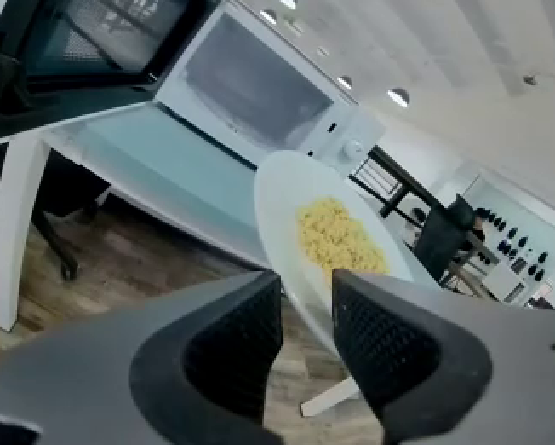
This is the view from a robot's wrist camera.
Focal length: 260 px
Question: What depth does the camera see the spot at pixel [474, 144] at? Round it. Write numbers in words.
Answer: one hundred fifty-seven inches

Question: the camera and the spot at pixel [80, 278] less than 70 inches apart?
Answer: yes

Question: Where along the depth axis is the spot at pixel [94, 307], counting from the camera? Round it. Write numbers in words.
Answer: thirty-three inches

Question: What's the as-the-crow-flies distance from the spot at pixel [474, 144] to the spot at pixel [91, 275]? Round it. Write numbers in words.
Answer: two hundred twenty-three inches

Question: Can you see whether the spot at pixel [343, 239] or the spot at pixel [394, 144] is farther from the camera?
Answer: the spot at pixel [394, 144]

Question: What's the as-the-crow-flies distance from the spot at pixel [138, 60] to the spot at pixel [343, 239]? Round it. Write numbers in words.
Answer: fifteen inches

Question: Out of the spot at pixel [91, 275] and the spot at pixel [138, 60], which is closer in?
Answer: the spot at pixel [138, 60]

